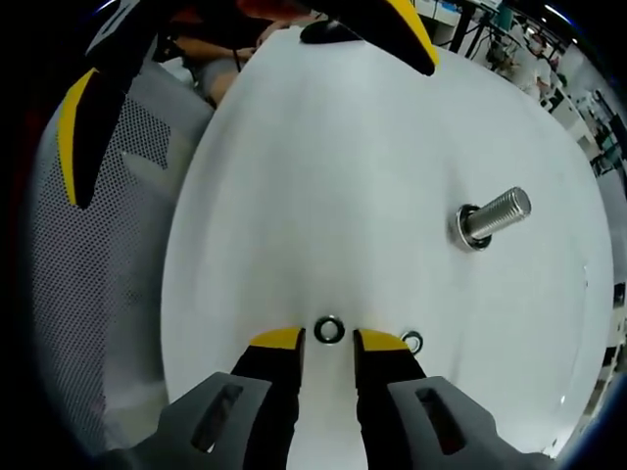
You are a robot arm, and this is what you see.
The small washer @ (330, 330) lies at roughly 0.12 m from the camera.
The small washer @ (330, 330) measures 0.02 m across.
